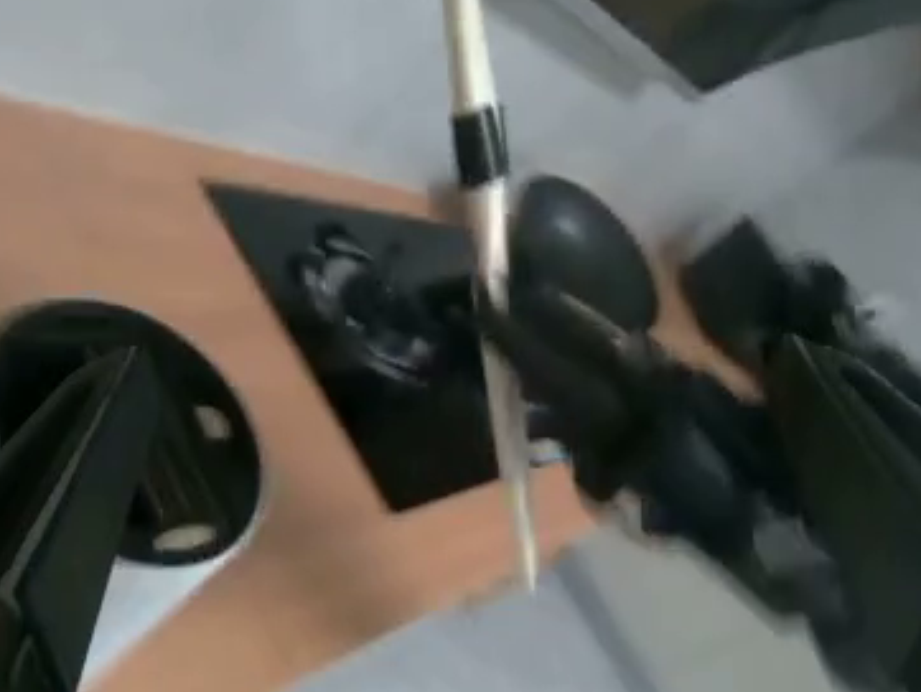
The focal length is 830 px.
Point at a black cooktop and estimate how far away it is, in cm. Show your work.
Pixel: (365, 270)
Edge pixels: (330, 204), (490, 479)
Span in pixels = √((490 − 330)² + (479 − 204)²) = 318 px
True span ≈ 39.5 cm
Distance = focal length × true span ÷ span in pixels = 830 × 39.5 ÷ 318 = 103.1 cm
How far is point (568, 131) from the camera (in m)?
1.295
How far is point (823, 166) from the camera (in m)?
2.009
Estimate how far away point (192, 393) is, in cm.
38.3
